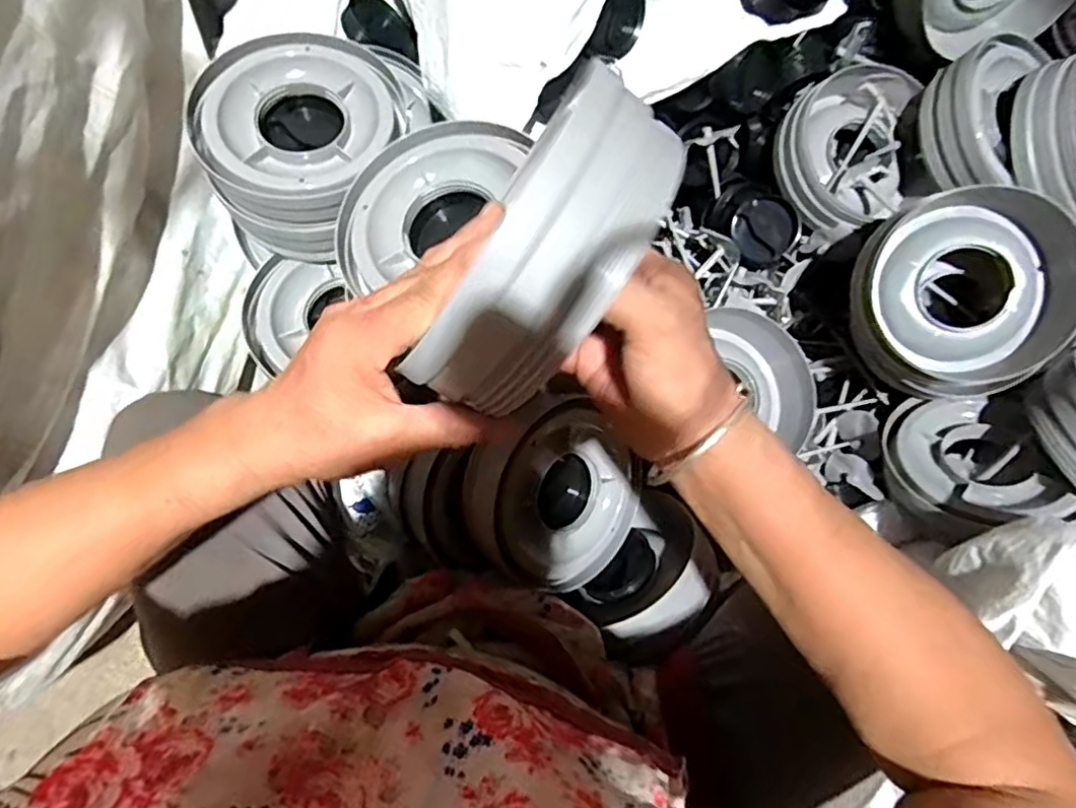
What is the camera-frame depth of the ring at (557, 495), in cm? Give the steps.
Edges: (565, 400), (565, 592)
Real size across the line of sight ≈ 16.0 cm
Apparent size = 592 - 400 = 192 px
Focal length ≈ 630 px
Depth = focal length * real size / apparent size = 630 * 16.0 / 192 = 52.5 cm
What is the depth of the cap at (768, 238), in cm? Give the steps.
Edges: (762, 197), (762, 270)
Real size across the line of sight ≈ 7.5 cm
Apparent size = 270 - 197 = 73 px
Depth = focal length * real size / apparent size = 630 * 7.5 / 73 = 64.7 cm
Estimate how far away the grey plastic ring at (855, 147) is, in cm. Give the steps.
Edges: (851, 65), (851, 229)
Real size across the line of sight ≈ 16.4 cm
Apparent size = 229 - 65 = 164 px
Depth = focal length * real size / apparent size = 630 * 16.4 / 164 = 63.0 cm
